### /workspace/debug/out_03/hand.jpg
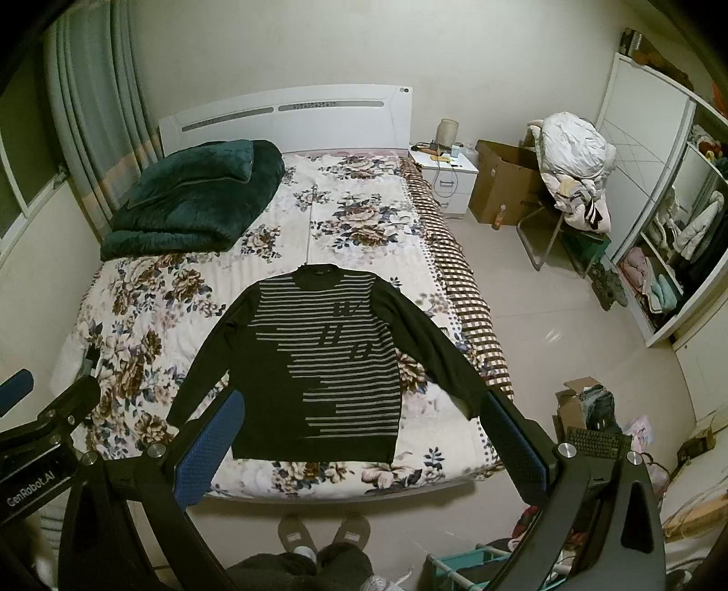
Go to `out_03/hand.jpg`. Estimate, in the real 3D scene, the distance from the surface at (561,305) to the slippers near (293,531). 195.9 cm
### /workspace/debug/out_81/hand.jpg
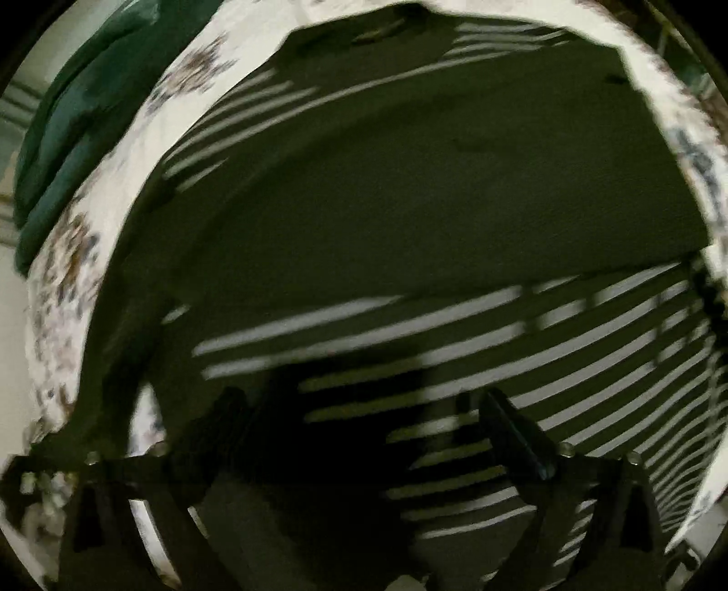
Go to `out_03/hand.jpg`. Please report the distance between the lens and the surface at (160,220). 93.8 cm
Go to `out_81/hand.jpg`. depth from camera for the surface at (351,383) 16.6 cm
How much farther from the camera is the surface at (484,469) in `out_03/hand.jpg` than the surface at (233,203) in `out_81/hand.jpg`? 40.9 cm
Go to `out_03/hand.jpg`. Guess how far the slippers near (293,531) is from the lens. 76.5 cm
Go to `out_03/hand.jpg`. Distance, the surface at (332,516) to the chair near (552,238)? 191.8 cm
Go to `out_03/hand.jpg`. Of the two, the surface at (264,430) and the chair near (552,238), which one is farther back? the chair near (552,238)
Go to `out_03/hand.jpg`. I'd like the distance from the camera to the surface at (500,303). 152.5 cm
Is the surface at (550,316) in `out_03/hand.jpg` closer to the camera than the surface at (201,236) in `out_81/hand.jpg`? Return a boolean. false
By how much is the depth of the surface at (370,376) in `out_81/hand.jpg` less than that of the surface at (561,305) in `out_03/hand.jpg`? 137.7 cm
